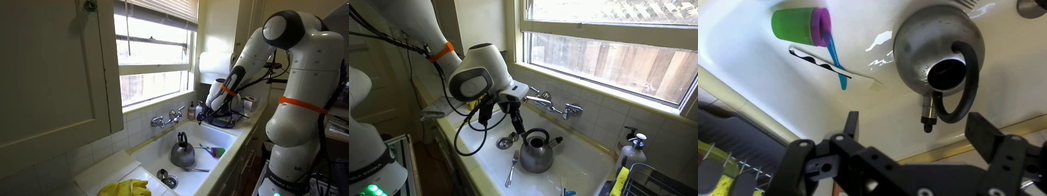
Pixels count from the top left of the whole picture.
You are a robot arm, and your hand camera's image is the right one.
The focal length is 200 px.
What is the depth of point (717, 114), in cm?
36.9
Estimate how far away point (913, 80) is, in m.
0.42
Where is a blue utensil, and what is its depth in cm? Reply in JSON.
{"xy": [834, 57], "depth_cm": 49.5}
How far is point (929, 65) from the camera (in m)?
0.39
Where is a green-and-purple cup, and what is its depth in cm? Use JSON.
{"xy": [794, 26], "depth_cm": 38.6}
